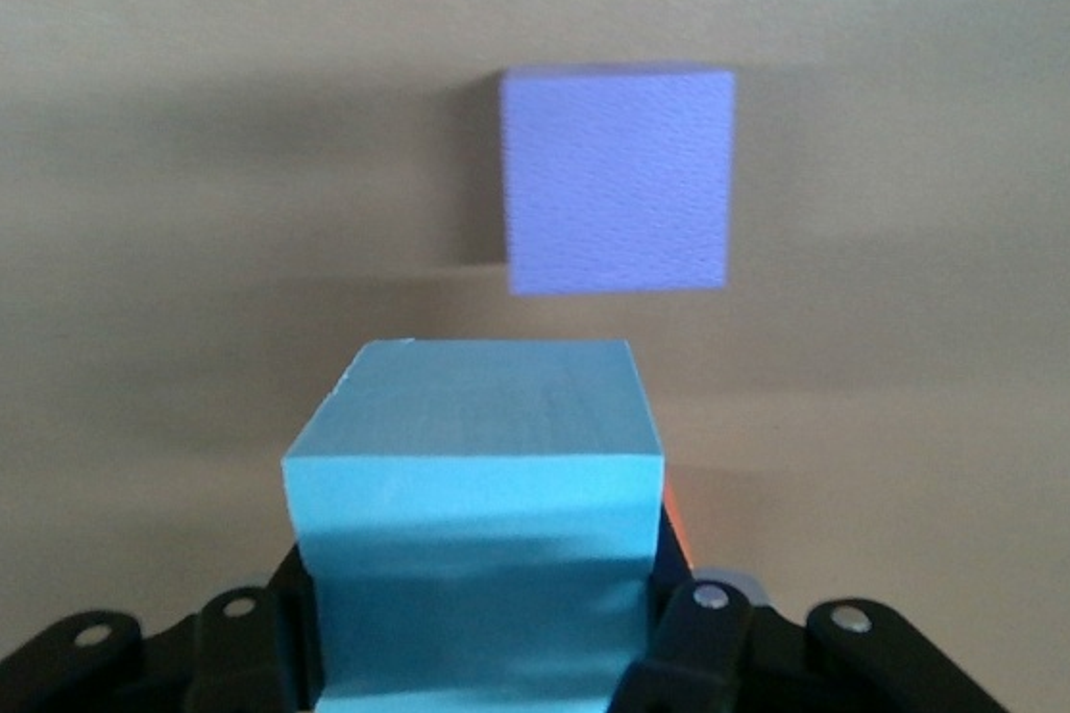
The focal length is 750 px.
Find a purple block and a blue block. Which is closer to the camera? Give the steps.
Purple block: pixel (617, 179), depth ≈ 19.4 cm
Blue block: pixel (475, 537), depth ≈ 12.1 cm
Depths: 12.1 < 19.4
Closer to the camera: blue block
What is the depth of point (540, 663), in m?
0.128
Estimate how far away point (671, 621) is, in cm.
10.8
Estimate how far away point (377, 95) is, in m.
0.247
